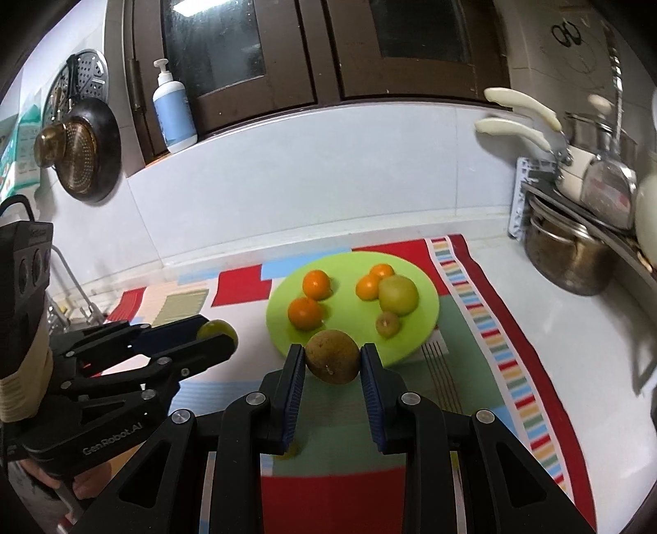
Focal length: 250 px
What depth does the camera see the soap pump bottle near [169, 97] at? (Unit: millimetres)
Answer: roughly 264 millimetres
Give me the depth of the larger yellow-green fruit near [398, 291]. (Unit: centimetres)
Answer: roughly 28.1 centimetres
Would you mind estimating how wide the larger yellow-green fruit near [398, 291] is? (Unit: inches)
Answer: roughly 1.8 inches
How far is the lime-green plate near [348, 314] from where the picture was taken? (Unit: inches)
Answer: roughly 12.6 inches
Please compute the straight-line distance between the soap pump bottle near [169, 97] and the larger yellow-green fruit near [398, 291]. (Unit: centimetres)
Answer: roughly 46.2 centimetres
